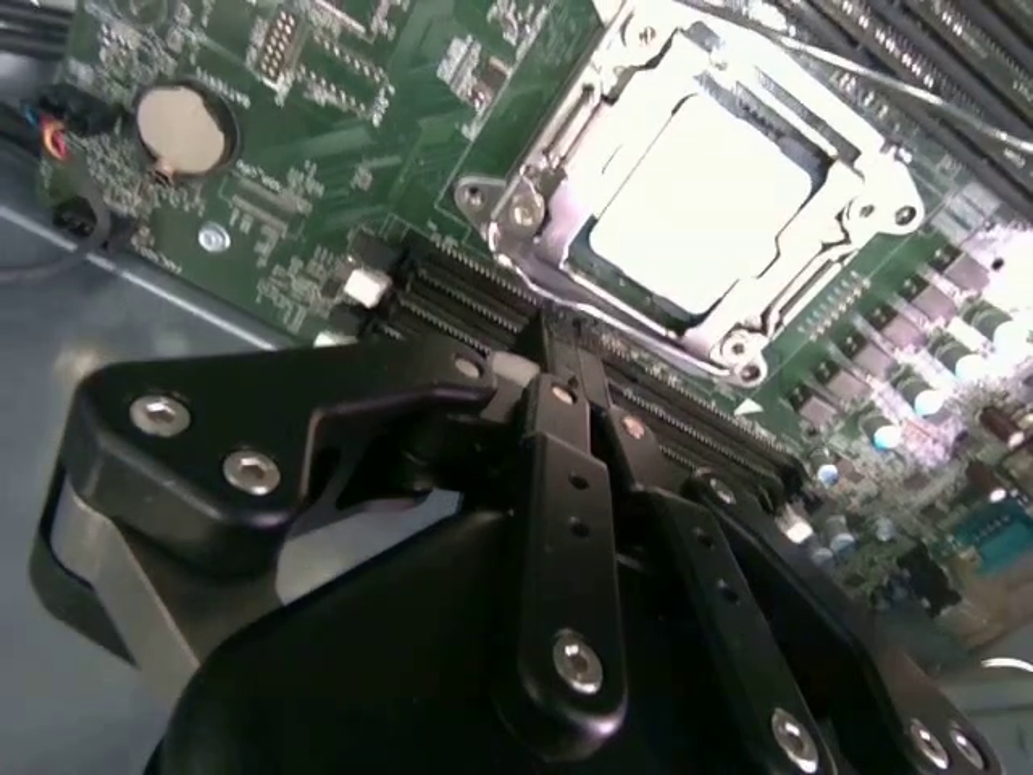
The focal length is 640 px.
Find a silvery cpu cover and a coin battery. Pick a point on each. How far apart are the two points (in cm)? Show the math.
Silvery cpu cover: at (523, 210), depth ~ 15.7 cm
Coin battery: at (179, 128), depth ~ 14.8 cm
Gap in the image plane ~ 8.2 cm
Depth gap = 15.7 - 14.8 = 0.9 cm
Total distance = sqrt(gap in the image plane**2 + depth gap**2) = sqrt(8.2**2 + 0.9**2) = 8.2 cm
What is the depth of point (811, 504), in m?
0.190
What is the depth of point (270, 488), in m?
0.069
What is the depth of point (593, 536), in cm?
8.2
